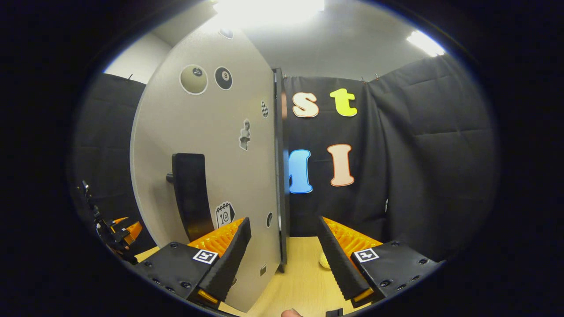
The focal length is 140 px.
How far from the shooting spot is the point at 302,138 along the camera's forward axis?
32.72 inches

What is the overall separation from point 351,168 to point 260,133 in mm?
714

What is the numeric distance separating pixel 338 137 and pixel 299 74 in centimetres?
66.0

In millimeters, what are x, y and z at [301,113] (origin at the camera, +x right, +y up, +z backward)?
(120, 352, -851)

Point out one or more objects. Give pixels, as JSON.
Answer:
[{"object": "black door handle", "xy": [190, 200]}]

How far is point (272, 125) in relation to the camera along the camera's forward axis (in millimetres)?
347

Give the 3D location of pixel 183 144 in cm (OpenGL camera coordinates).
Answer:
(-10.2, 2.0, -11.8)

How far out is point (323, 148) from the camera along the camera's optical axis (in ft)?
2.706

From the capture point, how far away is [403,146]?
23.94 inches

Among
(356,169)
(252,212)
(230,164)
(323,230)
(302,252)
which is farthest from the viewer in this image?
(356,169)

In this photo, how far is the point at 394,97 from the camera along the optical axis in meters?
0.632

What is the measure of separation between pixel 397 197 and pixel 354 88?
3.075 ft

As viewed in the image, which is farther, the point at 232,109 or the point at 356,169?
the point at 356,169

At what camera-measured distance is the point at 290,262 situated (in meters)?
0.515

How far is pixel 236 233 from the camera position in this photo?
0.356 ft

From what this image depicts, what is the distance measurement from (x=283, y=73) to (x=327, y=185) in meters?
1.011

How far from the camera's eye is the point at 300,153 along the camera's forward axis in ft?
2.635

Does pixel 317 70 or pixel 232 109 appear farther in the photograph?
pixel 317 70
